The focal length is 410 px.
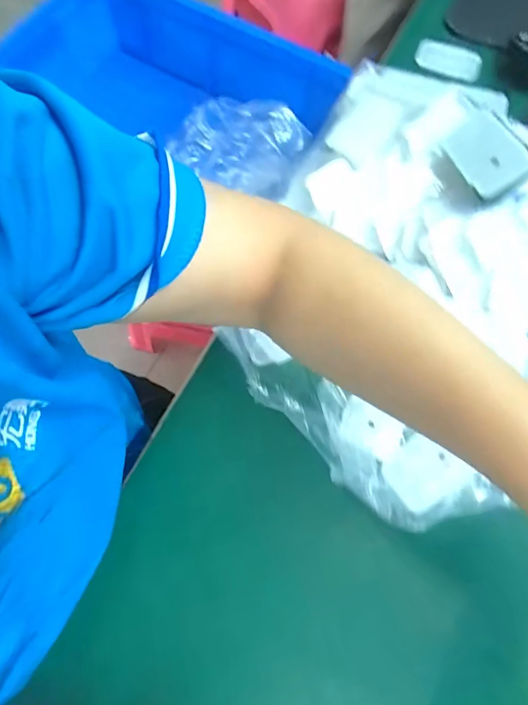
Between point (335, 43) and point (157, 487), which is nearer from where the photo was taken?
point (157, 487)

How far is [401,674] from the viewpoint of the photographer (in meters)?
0.281

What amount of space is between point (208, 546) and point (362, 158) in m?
0.345

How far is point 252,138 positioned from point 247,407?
529 millimetres

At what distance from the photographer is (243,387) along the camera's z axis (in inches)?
13.10

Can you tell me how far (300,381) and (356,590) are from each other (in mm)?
159

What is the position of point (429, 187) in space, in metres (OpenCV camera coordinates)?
(0.139, -0.140, 0.340)

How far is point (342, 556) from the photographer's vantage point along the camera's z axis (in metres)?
0.317

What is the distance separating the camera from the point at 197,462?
0.327 m

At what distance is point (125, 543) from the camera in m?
0.303

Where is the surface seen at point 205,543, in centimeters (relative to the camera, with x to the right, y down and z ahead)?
(-4.4, 14.5, 31.4)

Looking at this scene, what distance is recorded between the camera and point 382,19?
2.389 ft

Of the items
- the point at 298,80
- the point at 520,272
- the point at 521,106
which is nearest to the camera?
the point at 520,272

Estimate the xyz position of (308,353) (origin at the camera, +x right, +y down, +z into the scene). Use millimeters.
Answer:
(26, 0, 236)

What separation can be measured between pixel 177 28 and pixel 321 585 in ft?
2.791

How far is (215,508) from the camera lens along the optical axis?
32.3 centimetres

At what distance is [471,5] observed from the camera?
478 mm

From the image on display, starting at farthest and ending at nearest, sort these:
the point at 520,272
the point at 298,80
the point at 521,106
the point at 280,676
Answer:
the point at 298,80, the point at 521,106, the point at 520,272, the point at 280,676

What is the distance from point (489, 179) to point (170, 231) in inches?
10.86

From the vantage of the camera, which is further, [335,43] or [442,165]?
[335,43]

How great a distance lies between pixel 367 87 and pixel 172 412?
0.349 meters

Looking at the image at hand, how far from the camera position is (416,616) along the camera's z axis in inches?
11.66
